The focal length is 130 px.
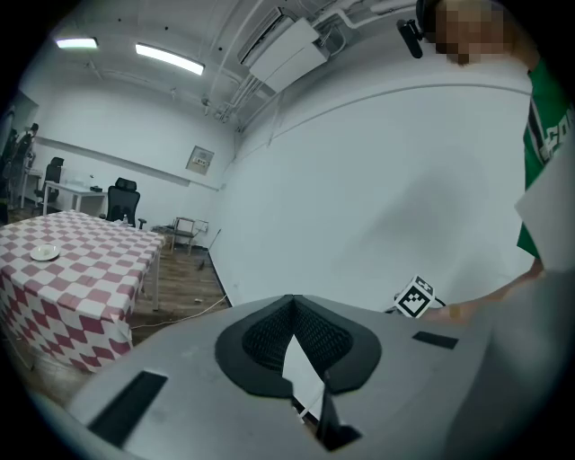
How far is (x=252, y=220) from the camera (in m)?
1.392

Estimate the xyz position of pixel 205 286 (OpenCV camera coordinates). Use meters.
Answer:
(-1.180, 0.787, 1.623)

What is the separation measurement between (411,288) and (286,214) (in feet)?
2.900

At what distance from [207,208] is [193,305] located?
2.191 metres

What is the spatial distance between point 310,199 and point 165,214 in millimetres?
3006

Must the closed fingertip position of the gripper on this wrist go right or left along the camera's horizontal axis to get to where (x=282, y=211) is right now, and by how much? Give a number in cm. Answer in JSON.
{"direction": "left", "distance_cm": 7.3}

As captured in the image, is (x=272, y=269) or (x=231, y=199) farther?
(x=231, y=199)

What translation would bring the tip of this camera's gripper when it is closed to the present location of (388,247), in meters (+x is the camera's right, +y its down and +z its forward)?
(0.389, 0.021, 0.374)

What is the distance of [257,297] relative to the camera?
3.460 ft

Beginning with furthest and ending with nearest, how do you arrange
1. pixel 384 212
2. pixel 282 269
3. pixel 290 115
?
1. pixel 290 115
2. pixel 282 269
3. pixel 384 212

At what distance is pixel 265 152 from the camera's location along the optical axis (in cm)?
158.9

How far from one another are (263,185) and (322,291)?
1170 mm

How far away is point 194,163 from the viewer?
2369 mm

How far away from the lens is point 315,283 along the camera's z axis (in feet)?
2.307

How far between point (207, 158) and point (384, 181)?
3.272 metres

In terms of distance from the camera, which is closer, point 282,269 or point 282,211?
point 282,269

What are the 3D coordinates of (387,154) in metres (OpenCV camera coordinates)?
(0.474, -0.370, 0.537)

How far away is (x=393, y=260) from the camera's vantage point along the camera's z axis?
1.503ft

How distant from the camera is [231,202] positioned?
6.912 ft

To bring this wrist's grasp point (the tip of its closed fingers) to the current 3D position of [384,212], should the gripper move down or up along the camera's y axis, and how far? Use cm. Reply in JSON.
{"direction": "up", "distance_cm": 12.6}

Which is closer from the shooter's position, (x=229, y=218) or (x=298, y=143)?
(x=298, y=143)

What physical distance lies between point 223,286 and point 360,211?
185.2 centimetres

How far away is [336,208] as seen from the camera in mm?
709

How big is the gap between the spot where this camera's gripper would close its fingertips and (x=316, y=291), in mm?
652

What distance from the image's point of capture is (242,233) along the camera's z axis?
60.27 inches

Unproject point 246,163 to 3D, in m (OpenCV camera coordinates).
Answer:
(-0.729, -1.093, 2.061)

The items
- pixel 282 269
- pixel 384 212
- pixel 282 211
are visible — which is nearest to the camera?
pixel 384 212
